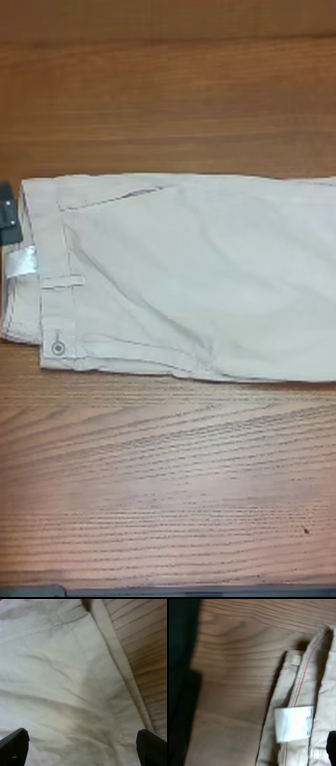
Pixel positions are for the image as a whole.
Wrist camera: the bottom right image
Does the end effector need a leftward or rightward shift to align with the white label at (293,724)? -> Right
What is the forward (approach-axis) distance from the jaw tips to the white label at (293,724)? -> 6.5 cm
